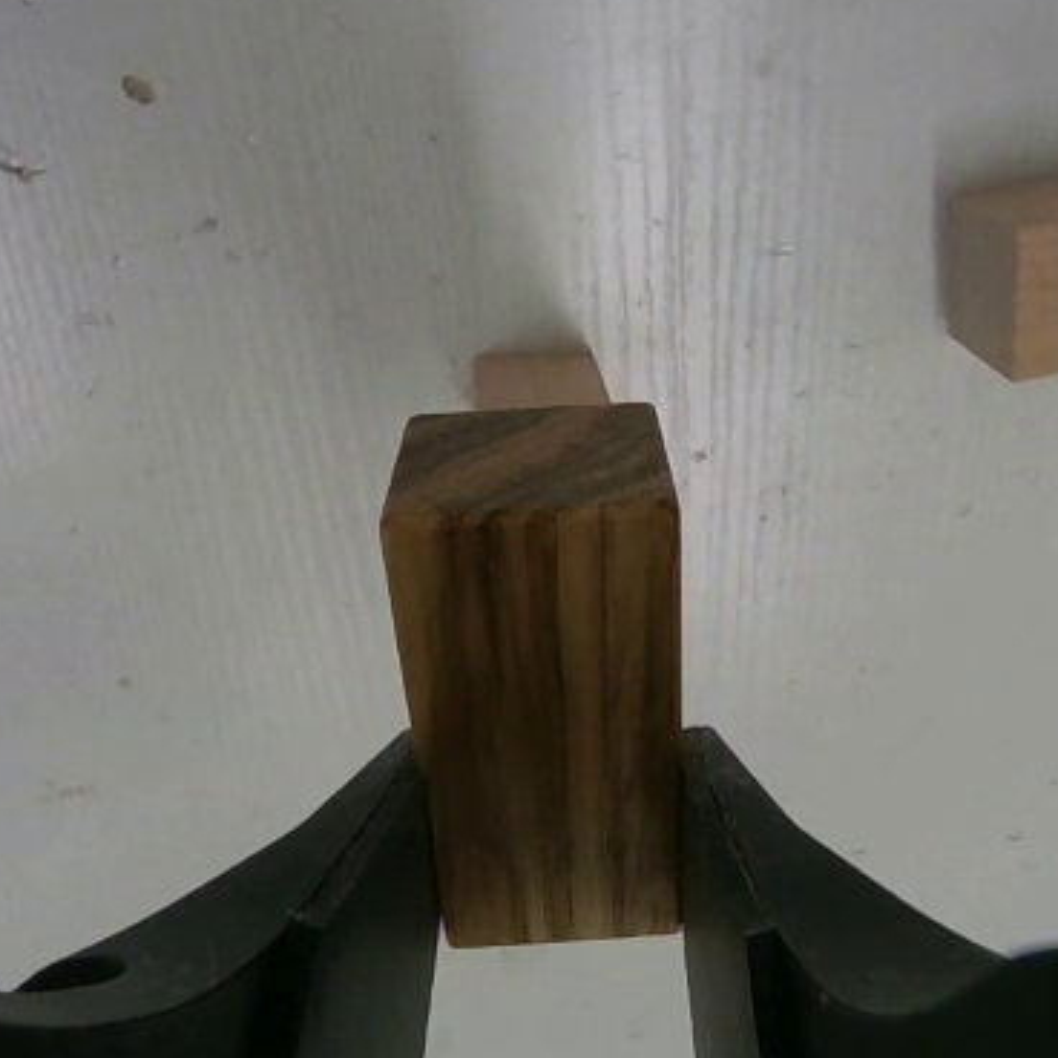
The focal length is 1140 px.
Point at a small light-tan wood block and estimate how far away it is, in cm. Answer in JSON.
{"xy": [504, 378], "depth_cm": 21.9}
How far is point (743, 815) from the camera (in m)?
0.11
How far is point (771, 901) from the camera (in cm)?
8.8
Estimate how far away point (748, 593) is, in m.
0.26
